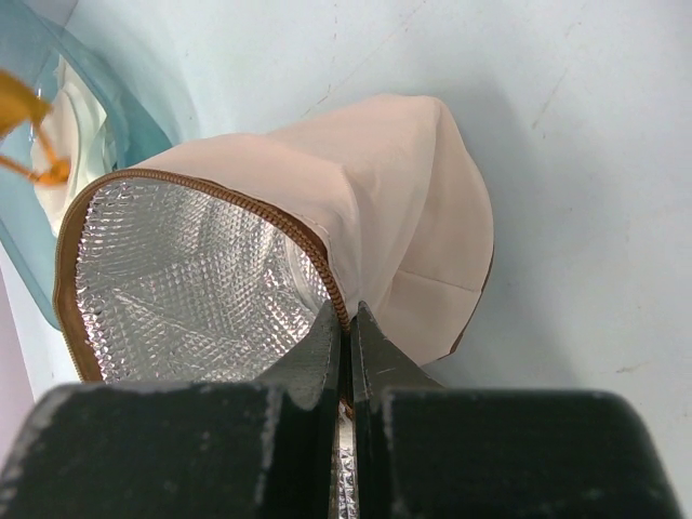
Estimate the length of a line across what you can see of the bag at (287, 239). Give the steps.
Real size ≈ 21.1 cm
Edges: (58, 260), (491, 221)
Size in pixels = √((491 - 58)² + (260 - 221)²) = 435 px
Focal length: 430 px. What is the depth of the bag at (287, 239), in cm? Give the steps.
Distance from the camera = focal length · real size / size in pixels = 430 · 21.1 / 435 = 20.9 cm
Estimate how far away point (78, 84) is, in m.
0.429
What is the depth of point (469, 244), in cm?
24.0
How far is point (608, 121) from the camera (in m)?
0.211
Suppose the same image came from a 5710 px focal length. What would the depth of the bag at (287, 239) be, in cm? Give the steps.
Distance from the camera = focal length · real size / size in pixels = 5710 · 21.1 / 435 = 277.0 cm
